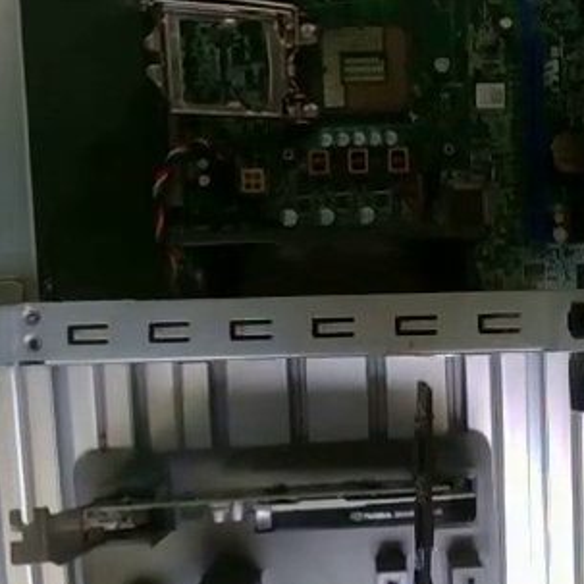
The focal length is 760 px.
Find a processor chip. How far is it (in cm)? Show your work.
Location: (365, 60)
Opposite edges: (322, 70), (407, 70)
Size in the image = 407 − 322 = 85 px
Real size ≈ 3.9 cm
Distance from the camera = focal length × real size / size in the image = 760 × 3.9 / 85 = 34.9 cm
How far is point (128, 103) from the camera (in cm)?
29.9
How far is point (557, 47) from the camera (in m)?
0.348
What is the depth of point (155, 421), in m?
0.376
